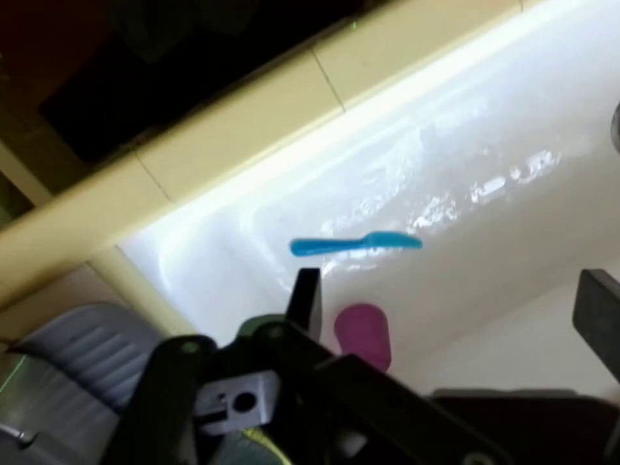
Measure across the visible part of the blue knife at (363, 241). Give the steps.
True size ≈ 17.1 cm
Opposite edges: (289, 247), (419, 238)
Size in the image = √((419 - 289)² + (247 - 238)²) = 130 px
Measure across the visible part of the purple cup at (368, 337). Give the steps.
True size ≈ 7.1 cm
Opposite edges: (336, 340), (389, 336)
Size in the image = √((389 - 336)² + (340 - 336)²) = 53 px
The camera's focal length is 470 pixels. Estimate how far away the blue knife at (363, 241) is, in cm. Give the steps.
Distance from the camera = focal length · true size / size in the image = 470 · 17.1 / 130 = 61.8 cm
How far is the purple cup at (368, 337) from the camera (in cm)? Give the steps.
Distance from the camera = focal length · true size / size in the image = 470 · 7.1 / 53 = 63.0 cm
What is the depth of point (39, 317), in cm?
38.6
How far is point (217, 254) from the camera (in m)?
0.539
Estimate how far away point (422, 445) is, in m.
0.072
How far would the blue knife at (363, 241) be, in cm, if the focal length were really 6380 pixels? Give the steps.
Distance from the camera = focal length · true size / size in the image = 6380 · 17.1 / 130 = 839.2 cm
